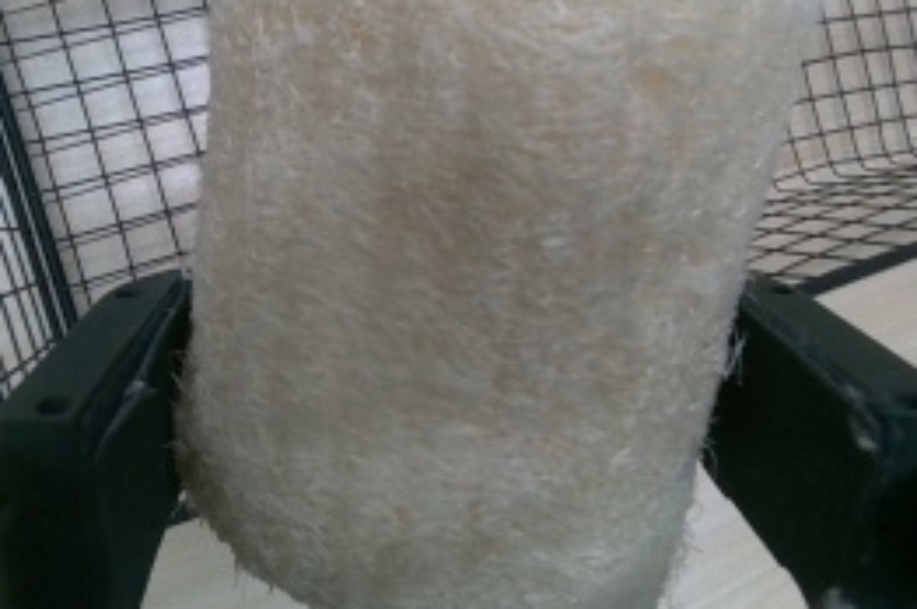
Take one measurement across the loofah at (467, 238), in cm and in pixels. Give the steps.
Real size ≈ 5.1 cm
Edge pixels: (205, 219), (742, 259)
Apparent size = √((742 - 205)² + (259 - 219)²) = 538 px
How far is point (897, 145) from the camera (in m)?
0.278
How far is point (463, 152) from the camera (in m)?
0.062
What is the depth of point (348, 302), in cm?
6.9
